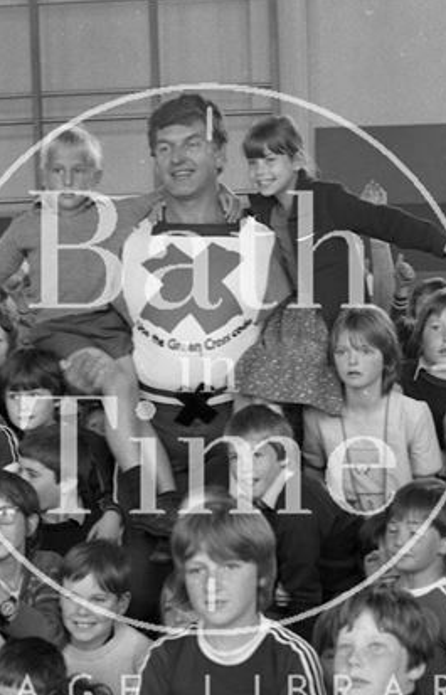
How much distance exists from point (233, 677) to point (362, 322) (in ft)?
3.93

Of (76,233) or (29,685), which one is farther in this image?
(76,233)

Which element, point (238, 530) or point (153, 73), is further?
point (153, 73)

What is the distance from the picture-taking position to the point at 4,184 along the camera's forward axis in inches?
362

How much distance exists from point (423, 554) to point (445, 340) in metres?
0.99

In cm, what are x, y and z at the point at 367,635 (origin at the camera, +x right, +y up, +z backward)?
(25, -50, -286)

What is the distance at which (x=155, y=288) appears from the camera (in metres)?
3.78

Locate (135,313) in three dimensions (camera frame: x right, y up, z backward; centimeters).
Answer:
(-20, 8, -386)

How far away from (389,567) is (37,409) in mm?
1107

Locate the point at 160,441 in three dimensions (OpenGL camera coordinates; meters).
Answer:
(-0.14, -0.21, -3.75)

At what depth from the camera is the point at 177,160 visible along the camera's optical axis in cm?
372

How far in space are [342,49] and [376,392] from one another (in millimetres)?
5442

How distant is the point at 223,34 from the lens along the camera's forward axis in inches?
359

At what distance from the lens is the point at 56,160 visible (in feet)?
13.7

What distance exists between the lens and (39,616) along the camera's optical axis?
3428 mm

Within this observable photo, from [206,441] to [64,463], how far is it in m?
0.33

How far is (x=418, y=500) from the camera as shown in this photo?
11.2 ft

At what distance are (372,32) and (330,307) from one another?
5.30 meters

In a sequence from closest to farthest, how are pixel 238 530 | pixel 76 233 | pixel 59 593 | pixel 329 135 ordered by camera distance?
pixel 238 530 < pixel 59 593 < pixel 76 233 < pixel 329 135

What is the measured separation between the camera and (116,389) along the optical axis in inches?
150

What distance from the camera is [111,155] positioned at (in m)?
9.08

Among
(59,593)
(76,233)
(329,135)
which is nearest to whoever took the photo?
(59,593)

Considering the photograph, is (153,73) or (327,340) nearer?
(327,340)
